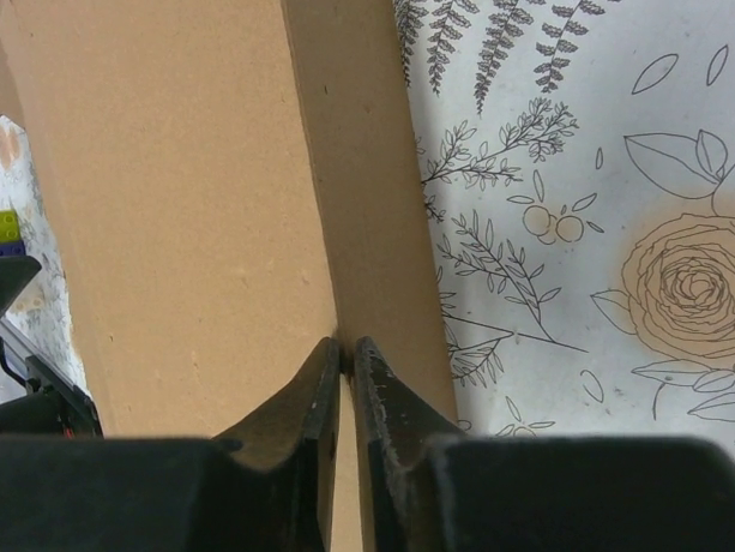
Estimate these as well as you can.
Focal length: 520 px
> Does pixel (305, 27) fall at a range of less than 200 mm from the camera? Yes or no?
yes
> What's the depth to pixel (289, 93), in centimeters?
14.2 cm
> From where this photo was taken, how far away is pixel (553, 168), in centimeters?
15.8 cm
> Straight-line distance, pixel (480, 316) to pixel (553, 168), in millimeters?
56 mm
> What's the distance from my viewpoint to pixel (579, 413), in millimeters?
168 mm
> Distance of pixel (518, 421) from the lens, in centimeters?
18.3 cm
